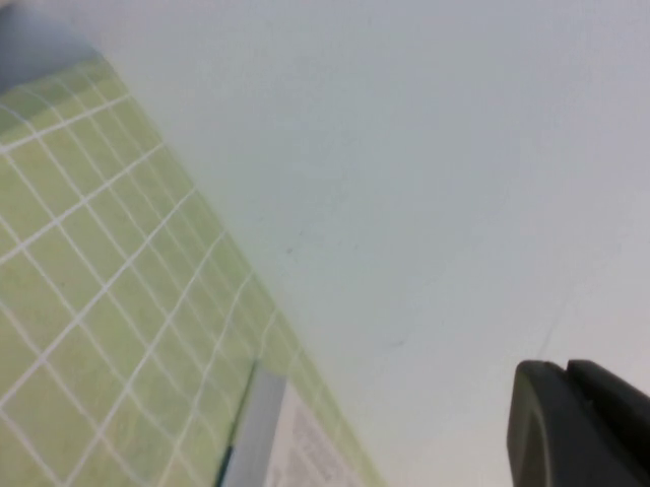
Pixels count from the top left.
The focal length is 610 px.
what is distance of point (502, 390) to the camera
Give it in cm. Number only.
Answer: 63.0
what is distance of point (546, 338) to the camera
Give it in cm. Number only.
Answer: 61.3
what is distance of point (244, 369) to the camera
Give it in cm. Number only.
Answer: 54.0
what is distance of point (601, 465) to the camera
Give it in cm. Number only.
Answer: 7.7
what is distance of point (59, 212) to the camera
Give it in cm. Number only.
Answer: 39.4
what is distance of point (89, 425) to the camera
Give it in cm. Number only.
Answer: 32.2
